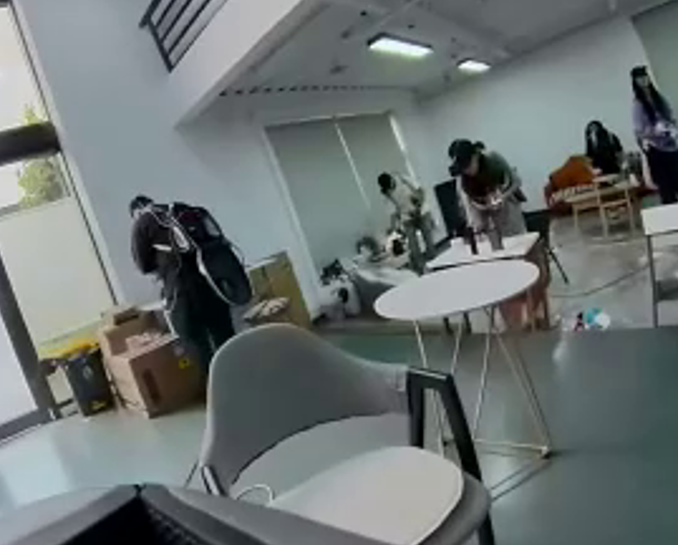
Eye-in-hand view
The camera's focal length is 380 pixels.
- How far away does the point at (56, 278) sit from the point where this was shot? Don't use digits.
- Two hundred sixty-six centimetres
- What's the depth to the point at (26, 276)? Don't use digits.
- Two hundred forty-six centimetres
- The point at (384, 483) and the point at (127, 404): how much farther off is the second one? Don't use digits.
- One hundred seventy-five centimetres
